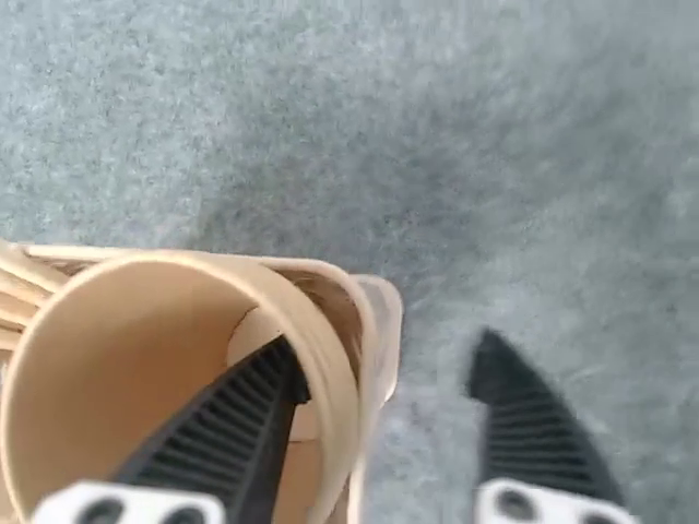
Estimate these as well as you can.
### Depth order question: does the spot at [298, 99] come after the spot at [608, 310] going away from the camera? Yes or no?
yes

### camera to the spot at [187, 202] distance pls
30.5 centimetres

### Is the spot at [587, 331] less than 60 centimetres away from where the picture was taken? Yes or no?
yes

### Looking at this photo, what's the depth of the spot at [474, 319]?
26.6 centimetres

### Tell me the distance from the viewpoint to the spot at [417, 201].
27.6 centimetres

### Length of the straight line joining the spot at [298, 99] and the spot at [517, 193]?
13.8 centimetres

